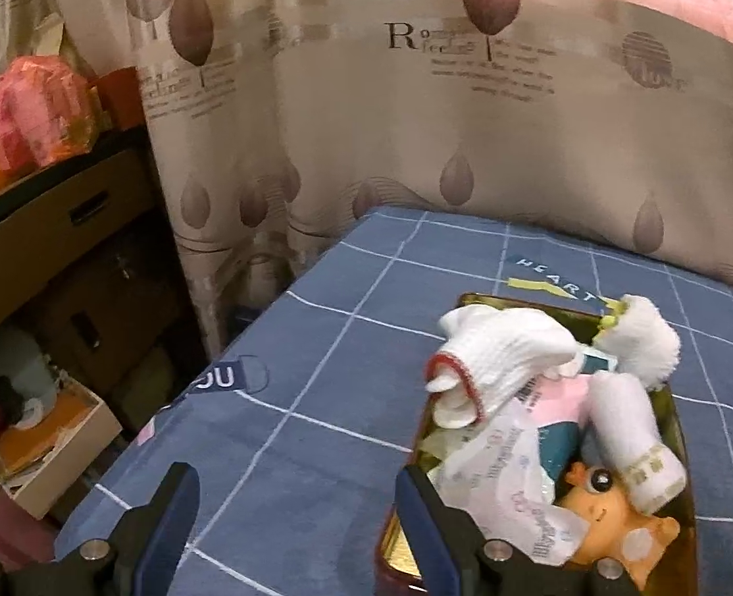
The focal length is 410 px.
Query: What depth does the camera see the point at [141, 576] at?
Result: Approximately 2.1 in.
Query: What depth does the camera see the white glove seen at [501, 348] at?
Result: Approximately 8.2 in.
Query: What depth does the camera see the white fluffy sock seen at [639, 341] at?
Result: Approximately 9.3 in.
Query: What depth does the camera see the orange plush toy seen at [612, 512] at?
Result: Approximately 6.2 in.
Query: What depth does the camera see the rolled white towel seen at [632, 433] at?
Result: Approximately 6.6 in.
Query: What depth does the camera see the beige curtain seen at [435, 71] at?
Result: Approximately 18.9 in.
